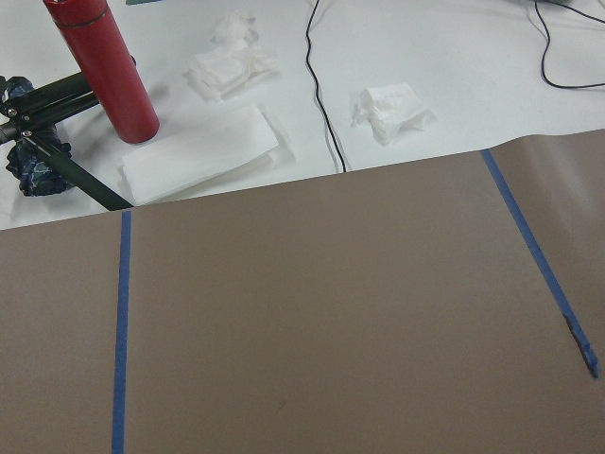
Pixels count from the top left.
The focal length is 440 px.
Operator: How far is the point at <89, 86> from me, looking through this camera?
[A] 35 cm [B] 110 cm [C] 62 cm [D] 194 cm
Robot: [C] 62 cm
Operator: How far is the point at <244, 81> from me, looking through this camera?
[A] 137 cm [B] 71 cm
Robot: [B] 71 cm
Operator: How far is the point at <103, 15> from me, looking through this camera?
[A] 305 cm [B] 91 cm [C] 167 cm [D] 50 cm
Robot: [D] 50 cm
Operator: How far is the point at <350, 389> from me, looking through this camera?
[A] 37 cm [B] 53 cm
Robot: [A] 37 cm
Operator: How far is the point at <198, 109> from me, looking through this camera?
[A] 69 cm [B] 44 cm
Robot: [A] 69 cm
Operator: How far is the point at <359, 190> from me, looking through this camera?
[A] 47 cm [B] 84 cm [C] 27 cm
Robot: [A] 47 cm
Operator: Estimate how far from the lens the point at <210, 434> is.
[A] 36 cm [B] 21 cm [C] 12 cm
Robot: [A] 36 cm
